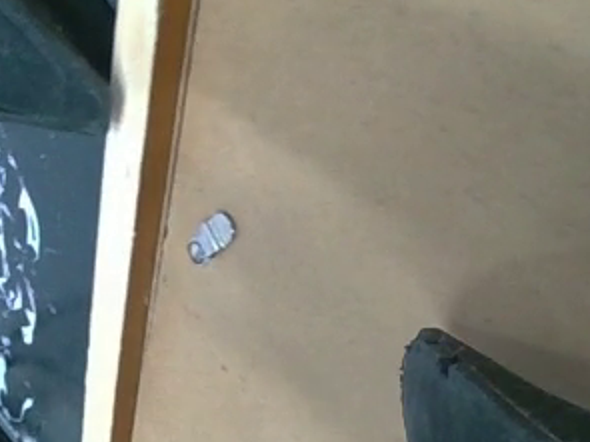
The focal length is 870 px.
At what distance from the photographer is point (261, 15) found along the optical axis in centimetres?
17.3

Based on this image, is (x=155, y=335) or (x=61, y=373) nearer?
(x=155, y=335)

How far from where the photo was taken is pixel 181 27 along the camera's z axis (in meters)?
0.188

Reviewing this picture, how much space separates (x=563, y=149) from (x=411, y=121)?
2.8 cm

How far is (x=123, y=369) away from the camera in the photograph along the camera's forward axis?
251 millimetres

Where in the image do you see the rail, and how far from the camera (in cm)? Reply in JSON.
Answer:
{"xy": [133, 265], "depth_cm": 22.5}

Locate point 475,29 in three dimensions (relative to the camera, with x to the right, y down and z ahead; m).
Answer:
(0.028, -0.030, 0.141)

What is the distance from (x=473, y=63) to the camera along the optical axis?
0.143m

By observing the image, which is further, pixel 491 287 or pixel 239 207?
pixel 239 207

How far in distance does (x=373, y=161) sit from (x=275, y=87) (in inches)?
1.07

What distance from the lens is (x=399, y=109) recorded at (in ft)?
0.515

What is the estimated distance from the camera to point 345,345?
186 mm

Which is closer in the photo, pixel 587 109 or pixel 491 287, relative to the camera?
pixel 587 109

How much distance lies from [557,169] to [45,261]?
21.4cm

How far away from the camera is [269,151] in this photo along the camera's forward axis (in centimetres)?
18.4

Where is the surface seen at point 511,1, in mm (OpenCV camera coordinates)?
(32, -33, 136)

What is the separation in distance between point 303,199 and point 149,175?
4.6cm

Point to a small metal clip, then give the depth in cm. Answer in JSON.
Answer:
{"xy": [213, 237], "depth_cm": 20.7}

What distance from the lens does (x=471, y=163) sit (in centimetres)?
15.0
